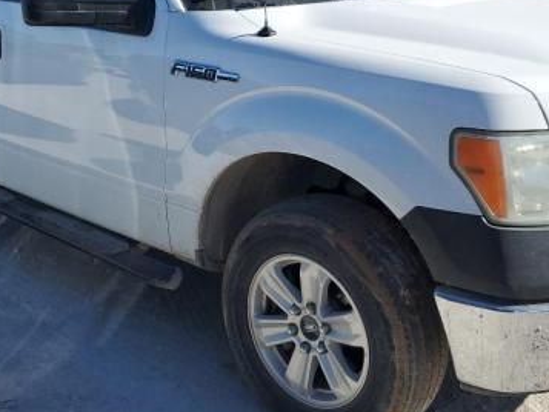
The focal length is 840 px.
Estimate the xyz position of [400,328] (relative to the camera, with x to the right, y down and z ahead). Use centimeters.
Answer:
(38, 37, 256)

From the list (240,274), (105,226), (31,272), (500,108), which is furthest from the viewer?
(31,272)

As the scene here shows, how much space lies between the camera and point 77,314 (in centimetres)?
401

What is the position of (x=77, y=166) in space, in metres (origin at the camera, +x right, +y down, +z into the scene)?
(-0.84, -0.17, 3.64)

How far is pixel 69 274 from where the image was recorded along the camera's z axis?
447 cm

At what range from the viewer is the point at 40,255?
15.5 feet

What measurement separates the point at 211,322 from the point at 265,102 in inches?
58.1

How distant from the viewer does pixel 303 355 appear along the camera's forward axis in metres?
2.95

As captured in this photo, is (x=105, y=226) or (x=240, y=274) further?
(x=105, y=226)

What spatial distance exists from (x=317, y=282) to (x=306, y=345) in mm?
256

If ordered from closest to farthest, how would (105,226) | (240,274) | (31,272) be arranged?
1. (240,274)
2. (105,226)
3. (31,272)

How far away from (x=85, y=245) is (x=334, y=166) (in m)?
1.48

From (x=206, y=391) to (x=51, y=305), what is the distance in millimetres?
1130

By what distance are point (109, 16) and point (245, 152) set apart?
0.79 metres

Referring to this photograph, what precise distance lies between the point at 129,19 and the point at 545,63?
154 centimetres

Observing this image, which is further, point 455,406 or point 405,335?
point 455,406

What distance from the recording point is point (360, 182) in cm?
255

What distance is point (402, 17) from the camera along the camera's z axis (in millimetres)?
2960

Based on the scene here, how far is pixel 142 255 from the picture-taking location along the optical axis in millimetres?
3522

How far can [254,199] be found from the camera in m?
3.19

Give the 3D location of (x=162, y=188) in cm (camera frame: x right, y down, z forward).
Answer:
(-43, -7, 326)

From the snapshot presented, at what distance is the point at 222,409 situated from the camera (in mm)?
3224
